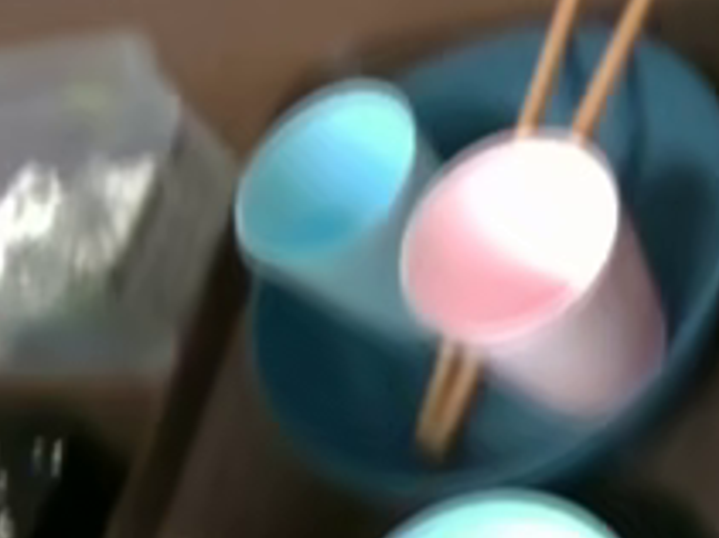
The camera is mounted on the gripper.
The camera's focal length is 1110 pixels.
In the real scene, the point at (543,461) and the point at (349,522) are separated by 115 mm, point to point.
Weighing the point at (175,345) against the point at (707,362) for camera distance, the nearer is the point at (707,362).
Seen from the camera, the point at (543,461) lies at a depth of 348 mm.
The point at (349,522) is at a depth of 438 mm.
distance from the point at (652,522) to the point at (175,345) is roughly 250 mm
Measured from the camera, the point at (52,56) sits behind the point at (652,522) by 190 mm.
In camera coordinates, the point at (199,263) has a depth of 540 mm.
